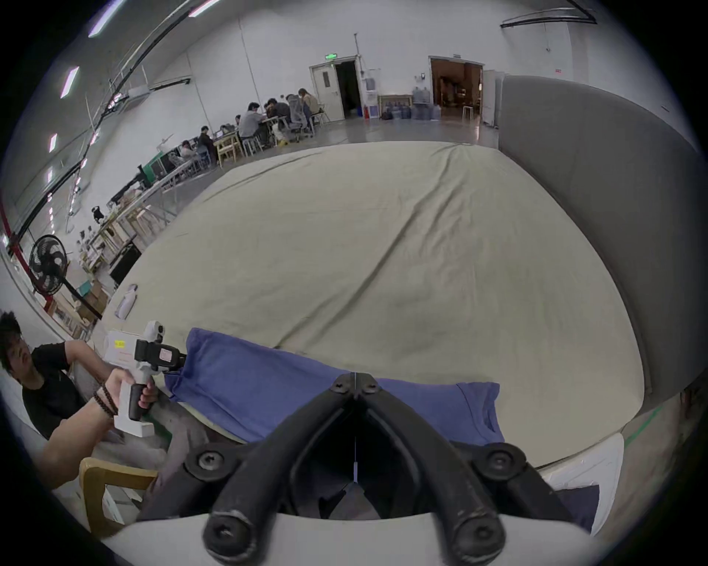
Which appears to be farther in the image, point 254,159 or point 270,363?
point 254,159

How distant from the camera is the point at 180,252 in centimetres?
63.5

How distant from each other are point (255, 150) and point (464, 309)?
217.95 inches

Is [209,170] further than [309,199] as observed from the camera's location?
Yes

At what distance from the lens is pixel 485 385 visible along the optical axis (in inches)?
8.83

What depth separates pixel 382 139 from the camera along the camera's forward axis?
3.132m

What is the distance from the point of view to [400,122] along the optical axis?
423.8 cm

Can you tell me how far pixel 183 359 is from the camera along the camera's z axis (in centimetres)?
31.6

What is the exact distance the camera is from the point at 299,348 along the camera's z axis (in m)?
0.332

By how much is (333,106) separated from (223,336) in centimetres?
734.9

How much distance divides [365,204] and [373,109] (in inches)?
252.34

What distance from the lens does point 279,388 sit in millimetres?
277

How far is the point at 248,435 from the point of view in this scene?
0.230m

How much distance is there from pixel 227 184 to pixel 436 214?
3.899ft

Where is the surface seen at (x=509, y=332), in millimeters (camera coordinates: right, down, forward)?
(267, 84, 288)

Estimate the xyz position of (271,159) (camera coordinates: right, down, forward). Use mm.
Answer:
(-564, -855, 1208)

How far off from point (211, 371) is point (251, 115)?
507.5cm

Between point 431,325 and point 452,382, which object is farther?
point 431,325

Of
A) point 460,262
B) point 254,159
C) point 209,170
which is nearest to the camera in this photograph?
point 460,262

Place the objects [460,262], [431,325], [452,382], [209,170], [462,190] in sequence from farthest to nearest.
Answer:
1. [209,170]
2. [462,190]
3. [460,262]
4. [431,325]
5. [452,382]

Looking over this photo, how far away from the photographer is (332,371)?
0.291 meters

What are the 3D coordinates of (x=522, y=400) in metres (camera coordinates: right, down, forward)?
(0.255, 0.178, 0.214)

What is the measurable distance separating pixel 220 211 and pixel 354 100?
7.164 metres
